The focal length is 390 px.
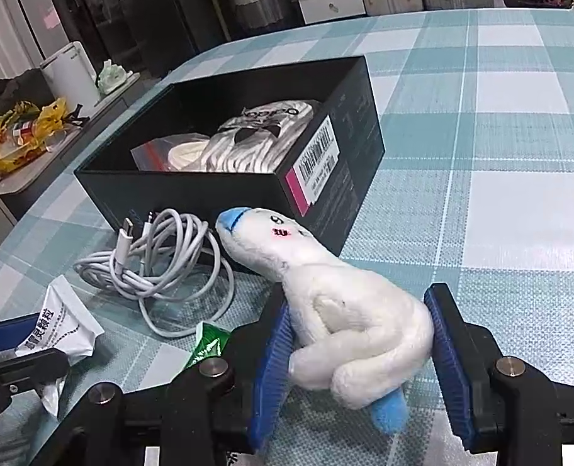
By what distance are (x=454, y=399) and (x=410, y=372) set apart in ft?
0.070

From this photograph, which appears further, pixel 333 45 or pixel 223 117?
pixel 333 45

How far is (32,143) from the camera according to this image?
91.5 cm

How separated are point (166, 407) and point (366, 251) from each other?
0.152m

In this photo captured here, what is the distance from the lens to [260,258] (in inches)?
5.29

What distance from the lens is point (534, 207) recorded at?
0.181 metres

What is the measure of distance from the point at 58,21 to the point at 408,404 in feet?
11.805

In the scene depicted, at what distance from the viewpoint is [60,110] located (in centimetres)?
91.4

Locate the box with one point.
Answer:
(342, 142)

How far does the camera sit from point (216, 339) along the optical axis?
0.174 metres

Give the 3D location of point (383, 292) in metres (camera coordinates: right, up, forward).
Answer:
(0.027, -0.017, 0.107)

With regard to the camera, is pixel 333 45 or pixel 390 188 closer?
pixel 390 188

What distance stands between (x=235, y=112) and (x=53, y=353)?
0.707ft

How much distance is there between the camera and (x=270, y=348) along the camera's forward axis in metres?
0.092

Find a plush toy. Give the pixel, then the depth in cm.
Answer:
(342,305), 10.7 cm

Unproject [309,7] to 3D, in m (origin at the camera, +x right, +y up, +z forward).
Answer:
(0.075, 1.180, 1.786)

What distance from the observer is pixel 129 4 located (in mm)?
2083

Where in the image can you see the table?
[562, 205]

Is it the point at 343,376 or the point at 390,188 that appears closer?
the point at 343,376

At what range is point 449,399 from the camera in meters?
0.081
